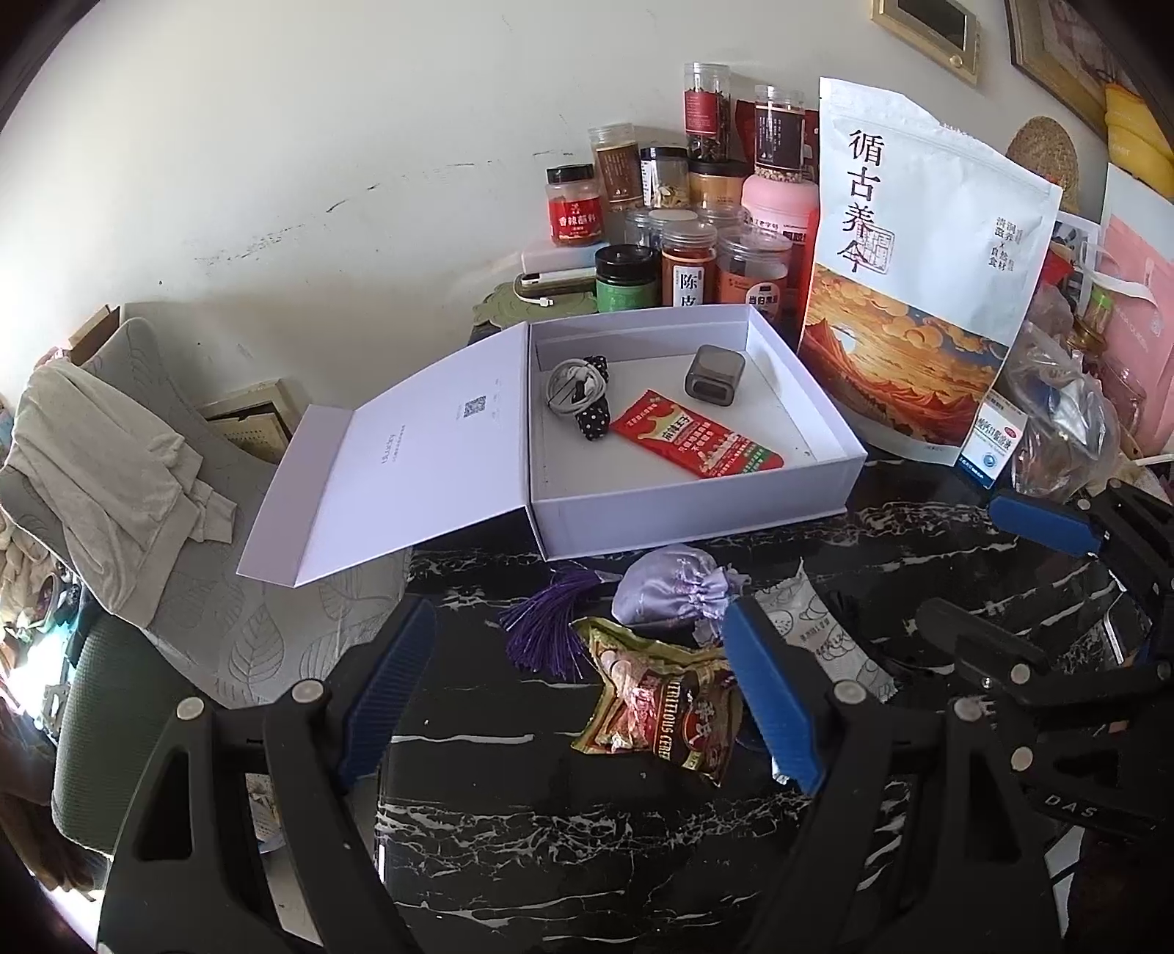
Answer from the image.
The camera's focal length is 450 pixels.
**If someone pokes the right side of the tall white printed pouch seen at x=916, y=294 from the camera's perspective, does it slide farther or closer with respect to the purple tassel?**
closer

**Counting pixel rows from the top of the image, which of the crinkled red-and-gold snack packet seen at x=660, y=712 or the tall white printed pouch seen at x=916, y=294 has the higher row index?**
the crinkled red-and-gold snack packet

**Is there more horizontal room between the tall white printed pouch seen at x=916, y=294 and the right edge of the photo than between it and the left edge?**
no

